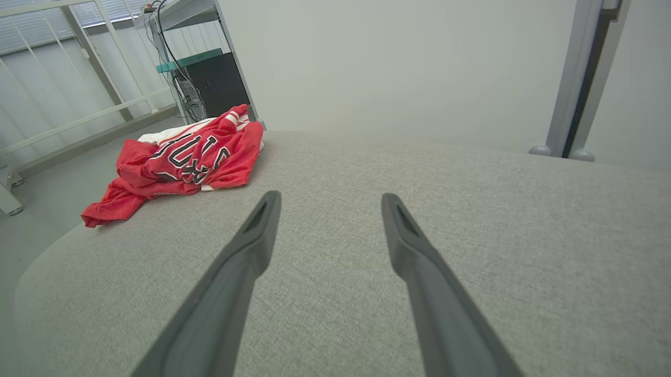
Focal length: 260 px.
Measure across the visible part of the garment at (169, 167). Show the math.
Physical span ≈ 24.2 cm
Edges: (108, 187), (261, 138)
Span in pixels = √((261 - 108)² + (187 - 138)²) = 161 px
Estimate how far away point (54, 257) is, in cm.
32.5
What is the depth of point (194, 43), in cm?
232.6
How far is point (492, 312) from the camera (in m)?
0.153
